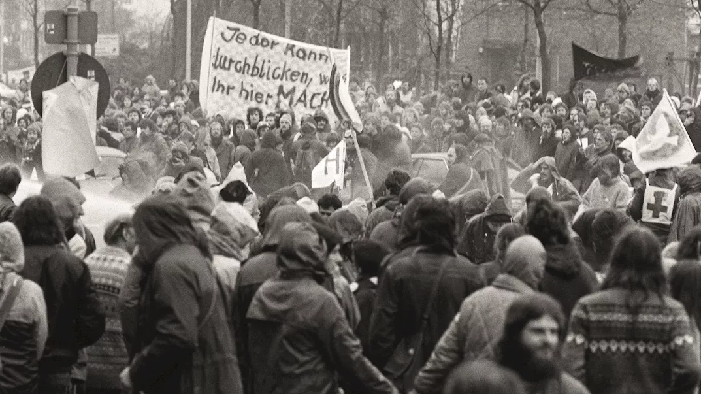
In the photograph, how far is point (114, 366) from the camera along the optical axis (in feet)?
27.0

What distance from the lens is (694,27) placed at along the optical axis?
64.0 meters

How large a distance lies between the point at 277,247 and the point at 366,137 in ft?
39.3

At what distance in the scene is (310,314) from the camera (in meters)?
6.97

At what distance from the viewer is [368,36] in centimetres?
5183

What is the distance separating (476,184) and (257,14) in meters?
20.9

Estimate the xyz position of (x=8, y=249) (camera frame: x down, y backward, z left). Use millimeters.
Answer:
(223, -7379, 1459)

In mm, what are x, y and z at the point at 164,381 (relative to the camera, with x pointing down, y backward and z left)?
(713, -6697, 718)

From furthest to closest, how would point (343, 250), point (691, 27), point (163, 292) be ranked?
point (691, 27) > point (343, 250) > point (163, 292)

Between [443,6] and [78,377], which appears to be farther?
[443,6]

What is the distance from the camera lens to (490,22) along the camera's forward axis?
6111 cm

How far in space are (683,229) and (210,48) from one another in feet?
34.0

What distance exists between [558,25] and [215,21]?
105 ft

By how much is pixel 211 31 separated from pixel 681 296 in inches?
591

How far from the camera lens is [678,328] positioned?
6.58m

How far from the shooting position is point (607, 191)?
13751 mm

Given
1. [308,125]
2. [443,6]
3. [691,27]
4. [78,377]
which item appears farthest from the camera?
[691,27]

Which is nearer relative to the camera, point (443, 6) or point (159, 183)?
point (159, 183)

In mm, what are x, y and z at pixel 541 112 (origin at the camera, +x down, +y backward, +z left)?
(-1186, -24240, -2664)

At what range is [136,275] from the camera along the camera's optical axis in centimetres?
686

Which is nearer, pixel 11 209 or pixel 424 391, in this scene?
pixel 424 391

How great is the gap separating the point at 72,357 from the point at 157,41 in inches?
2358

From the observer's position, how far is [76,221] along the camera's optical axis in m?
9.29
